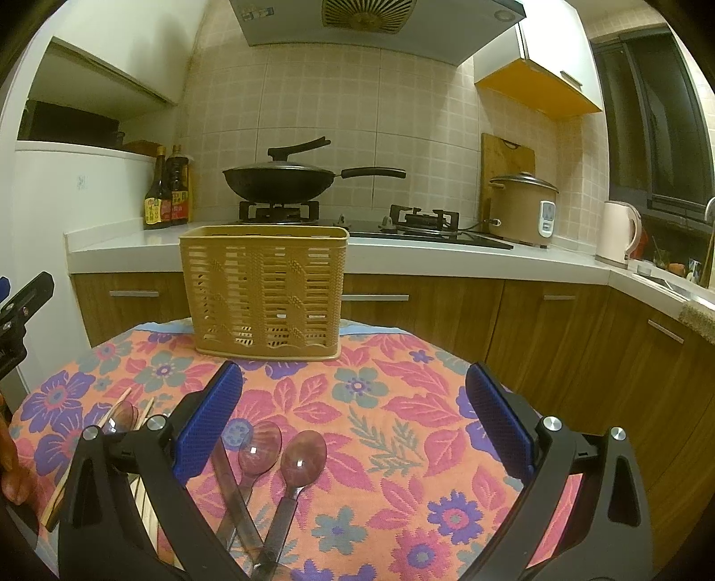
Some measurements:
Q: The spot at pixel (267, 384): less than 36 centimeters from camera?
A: Yep
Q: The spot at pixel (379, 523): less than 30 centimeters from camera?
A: Yep
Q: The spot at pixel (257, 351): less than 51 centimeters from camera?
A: Yep
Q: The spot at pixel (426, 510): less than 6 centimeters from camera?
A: Nope
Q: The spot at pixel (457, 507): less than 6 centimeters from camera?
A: Nope
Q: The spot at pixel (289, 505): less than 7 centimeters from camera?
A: Nope
